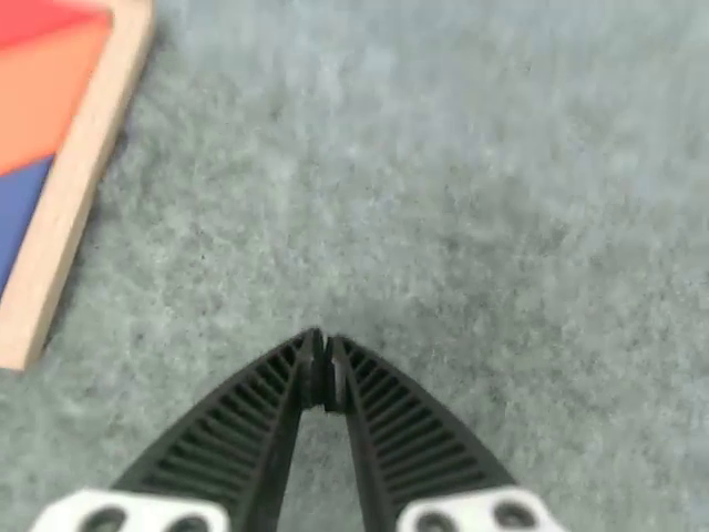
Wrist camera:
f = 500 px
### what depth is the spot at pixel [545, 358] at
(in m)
Looks like 0.175 m.

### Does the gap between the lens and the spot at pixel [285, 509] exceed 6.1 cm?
Yes.

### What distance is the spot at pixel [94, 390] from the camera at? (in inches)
Estimated at 5.3 in.

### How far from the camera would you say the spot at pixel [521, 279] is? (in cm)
18.1 cm or so.

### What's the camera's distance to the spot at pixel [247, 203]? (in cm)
It's 16.1 cm away.

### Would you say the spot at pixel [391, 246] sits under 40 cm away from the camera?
Yes.

